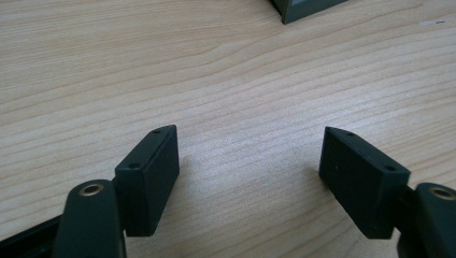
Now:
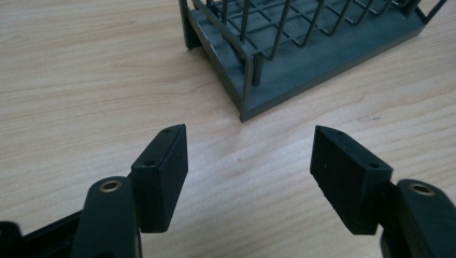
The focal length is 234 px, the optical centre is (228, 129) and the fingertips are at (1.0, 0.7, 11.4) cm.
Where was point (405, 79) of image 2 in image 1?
out of view
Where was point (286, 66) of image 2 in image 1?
out of view
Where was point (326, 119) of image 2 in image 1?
[379, 23]
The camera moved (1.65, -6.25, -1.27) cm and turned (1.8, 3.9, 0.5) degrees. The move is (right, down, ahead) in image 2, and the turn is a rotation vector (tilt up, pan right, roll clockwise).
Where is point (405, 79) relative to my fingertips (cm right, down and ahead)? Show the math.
In image 1: out of view, so can't triangulate
Depth ≈ 21.2 cm
Right of the camera ≈ 16.3 cm
Down from the camera ≈ -4.6 cm
Offset = (right, down, depth) - fingertips = (16.3, -4.6, 21.2) - (1.0, 0.7, 11.4) = (15.3, -5.3, 9.8) cm
If I closed now, would that point be between the fingertips? no
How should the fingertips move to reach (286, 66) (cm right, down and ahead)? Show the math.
In image 1: out of view, so can't triangulate
Depth ≈ 18.2 cm
Right of the camera = (x - centre x) * depth / focal length = (286 - 228) * 18.2 / 234 = 4.5 cm
Down from the camera = (y - centre y) * depth / focal length = (66 - 129) * 18.2 / 234 = -4.9 cm
Offset = (right, down, depth) - fingertips = (4.5, -4.9, 18.2) - (1.0, 0.7, 11.4) = (3.5, -5.6, 6.8) cm
If I closed now, would that point be between the fingertips? no
